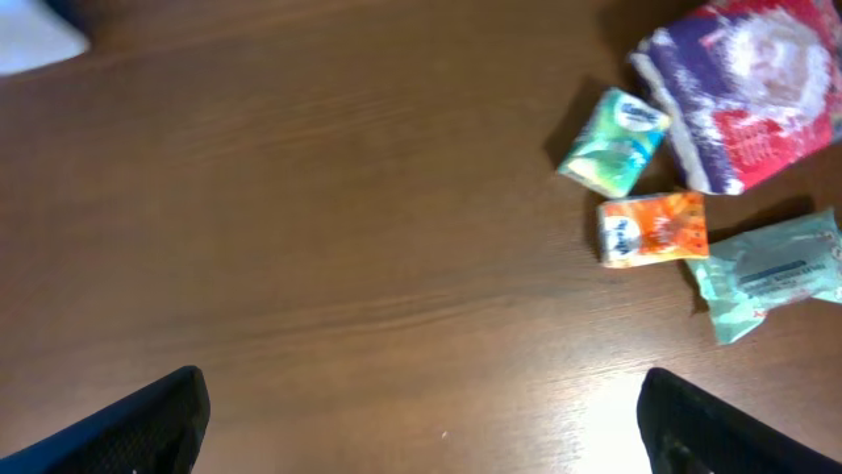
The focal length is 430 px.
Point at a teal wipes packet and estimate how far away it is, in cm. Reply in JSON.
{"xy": [619, 140], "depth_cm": 33.0}
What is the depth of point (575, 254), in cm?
36.5
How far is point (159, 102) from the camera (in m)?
0.36
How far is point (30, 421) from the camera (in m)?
0.37
